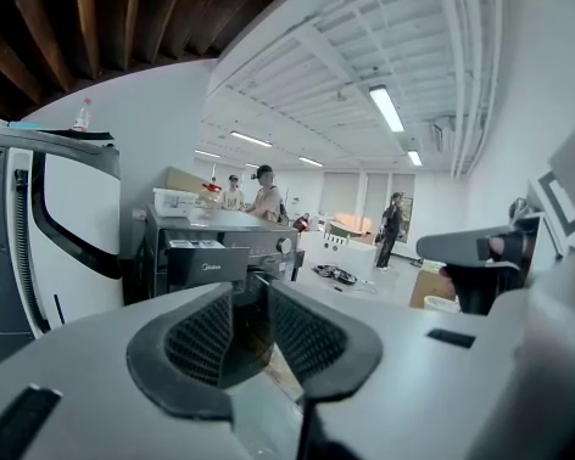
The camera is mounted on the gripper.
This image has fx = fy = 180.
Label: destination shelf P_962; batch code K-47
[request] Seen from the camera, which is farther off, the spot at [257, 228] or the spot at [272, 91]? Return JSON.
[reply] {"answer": "spot at [272, 91]"}
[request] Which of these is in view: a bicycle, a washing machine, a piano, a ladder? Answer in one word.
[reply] Washing machine
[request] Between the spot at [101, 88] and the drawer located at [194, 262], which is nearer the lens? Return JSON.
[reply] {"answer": "drawer located at [194, 262]"}
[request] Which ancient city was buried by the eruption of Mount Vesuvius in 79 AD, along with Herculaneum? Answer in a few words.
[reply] Pompeii
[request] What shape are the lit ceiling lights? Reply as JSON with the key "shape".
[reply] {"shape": "long rectangle"}
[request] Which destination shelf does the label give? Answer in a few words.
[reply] Shelf P_962
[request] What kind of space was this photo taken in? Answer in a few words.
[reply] A large white indoor workspace
